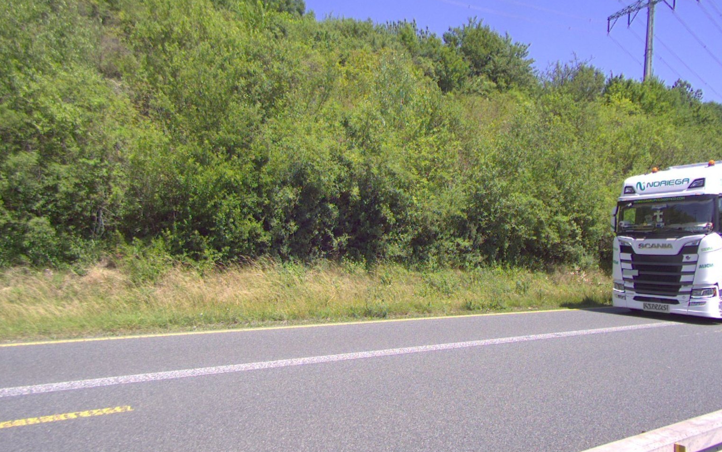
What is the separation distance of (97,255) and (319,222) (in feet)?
19.8

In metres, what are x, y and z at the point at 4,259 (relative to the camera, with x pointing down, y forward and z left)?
(0.68, 9.71, 7.81)

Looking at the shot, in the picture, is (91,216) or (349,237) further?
(349,237)

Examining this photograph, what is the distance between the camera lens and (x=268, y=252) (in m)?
13.0

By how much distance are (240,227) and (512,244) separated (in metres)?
11.4

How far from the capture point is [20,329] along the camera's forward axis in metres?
7.22

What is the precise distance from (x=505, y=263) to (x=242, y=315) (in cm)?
1187

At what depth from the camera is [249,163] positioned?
12707 millimetres

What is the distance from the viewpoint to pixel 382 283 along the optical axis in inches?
554

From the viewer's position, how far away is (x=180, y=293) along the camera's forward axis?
1051 cm

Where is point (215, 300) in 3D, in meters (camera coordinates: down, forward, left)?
(1.62, 10.24, 3.29)

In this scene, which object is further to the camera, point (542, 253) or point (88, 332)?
point (542, 253)

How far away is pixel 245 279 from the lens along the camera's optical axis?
38.6 feet

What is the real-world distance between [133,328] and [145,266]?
3.05m

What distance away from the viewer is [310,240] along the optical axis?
48.6 ft

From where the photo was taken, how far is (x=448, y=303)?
41.4ft

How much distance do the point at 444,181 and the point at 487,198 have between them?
2632mm

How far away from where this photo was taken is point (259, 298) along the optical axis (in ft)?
35.7

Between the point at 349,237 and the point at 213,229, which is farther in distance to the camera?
the point at 349,237

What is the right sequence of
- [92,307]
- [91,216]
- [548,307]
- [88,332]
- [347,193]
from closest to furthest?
[88,332]
[92,307]
[91,216]
[548,307]
[347,193]

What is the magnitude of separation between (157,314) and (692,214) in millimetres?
14096

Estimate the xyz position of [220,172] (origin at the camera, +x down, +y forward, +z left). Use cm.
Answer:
(-127, 1155, 353)

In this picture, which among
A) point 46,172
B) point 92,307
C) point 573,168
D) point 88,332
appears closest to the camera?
point 88,332
